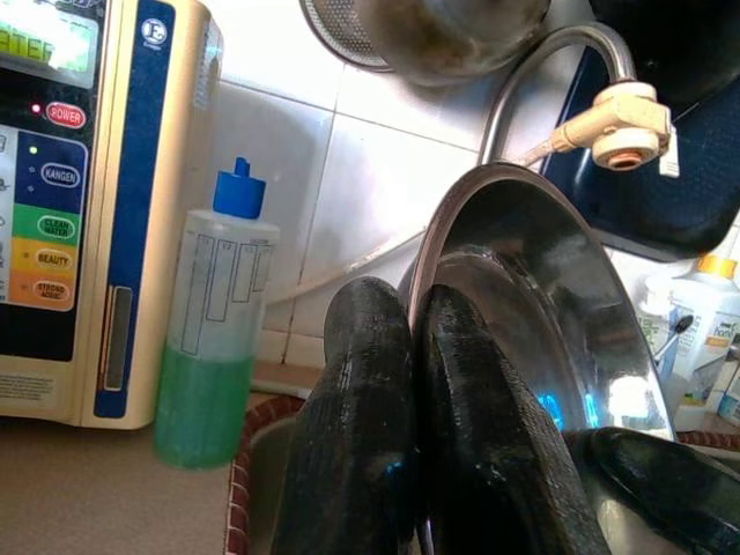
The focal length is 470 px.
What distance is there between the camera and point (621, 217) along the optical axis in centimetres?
54.6

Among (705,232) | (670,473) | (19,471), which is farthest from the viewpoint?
(705,232)

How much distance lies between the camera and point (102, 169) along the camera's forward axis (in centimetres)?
26.3

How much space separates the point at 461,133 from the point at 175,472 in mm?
421

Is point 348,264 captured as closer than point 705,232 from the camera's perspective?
Yes

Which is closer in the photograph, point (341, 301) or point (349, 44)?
point (341, 301)

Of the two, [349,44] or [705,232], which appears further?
[705,232]

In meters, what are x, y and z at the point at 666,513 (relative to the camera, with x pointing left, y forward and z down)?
(-0.115, 0.181, 0.093)

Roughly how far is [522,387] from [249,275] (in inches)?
9.85

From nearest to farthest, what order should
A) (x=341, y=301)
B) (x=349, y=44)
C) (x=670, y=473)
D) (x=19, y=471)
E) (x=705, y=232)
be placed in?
(x=341, y=301)
(x=670, y=473)
(x=19, y=471)
(x=349, y=44)
(x=705, y=232)

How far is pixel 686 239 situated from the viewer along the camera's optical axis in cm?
58.4

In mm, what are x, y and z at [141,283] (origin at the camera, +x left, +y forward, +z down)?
(143, 284, 4)

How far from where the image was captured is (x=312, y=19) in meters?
0.439

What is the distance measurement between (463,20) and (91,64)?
266 mm

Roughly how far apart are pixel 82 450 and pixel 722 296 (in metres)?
0.678

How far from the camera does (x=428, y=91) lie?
1.614ft

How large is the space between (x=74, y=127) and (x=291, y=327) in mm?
297

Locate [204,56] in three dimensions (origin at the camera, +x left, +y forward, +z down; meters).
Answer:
(0.100, 0.271, -0.131)

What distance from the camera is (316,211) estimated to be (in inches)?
19.19

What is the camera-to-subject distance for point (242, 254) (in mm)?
289

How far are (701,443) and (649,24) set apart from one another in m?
0.494

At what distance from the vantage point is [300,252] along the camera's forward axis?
492mm

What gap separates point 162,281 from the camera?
11.31 inches
